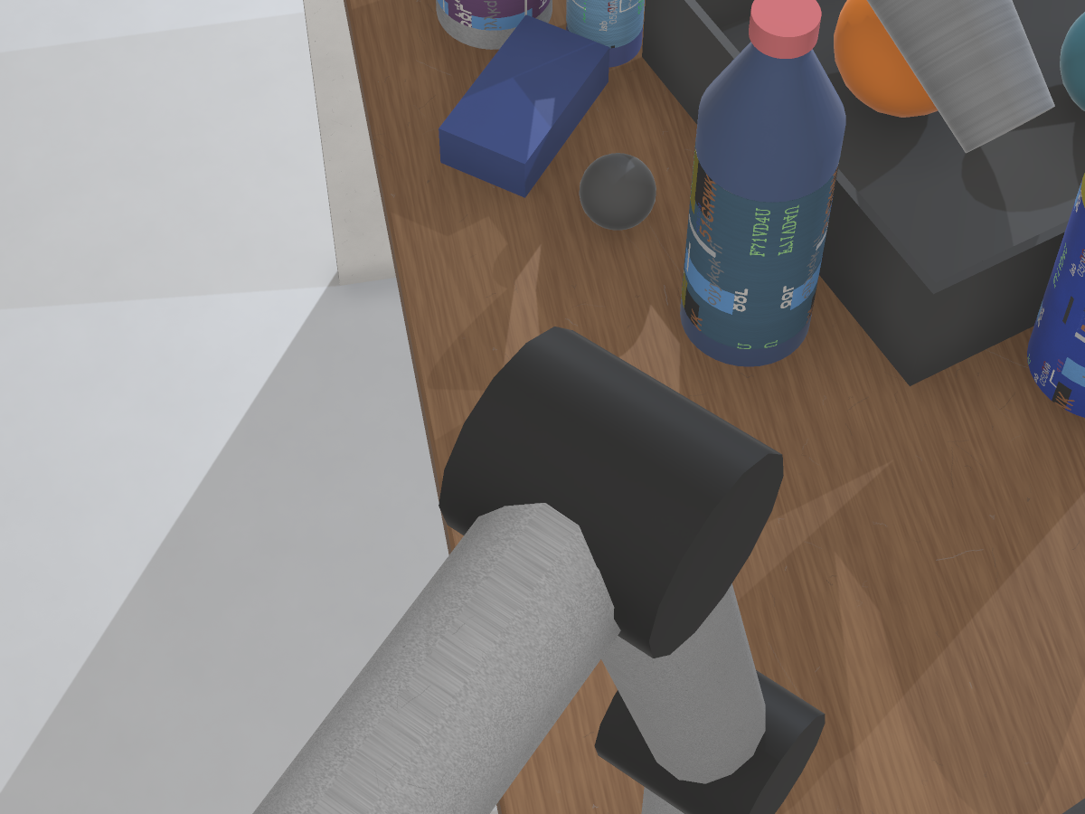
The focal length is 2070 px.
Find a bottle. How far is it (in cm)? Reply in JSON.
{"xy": [761, 191], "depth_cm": 92.8}
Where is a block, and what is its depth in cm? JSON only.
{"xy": [524, 106], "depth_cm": 110.2}
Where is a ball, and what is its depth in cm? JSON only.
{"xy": [617, 191], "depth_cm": 105.7}
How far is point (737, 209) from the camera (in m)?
0.943
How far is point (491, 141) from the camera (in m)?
1.088
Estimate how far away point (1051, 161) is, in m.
1.113
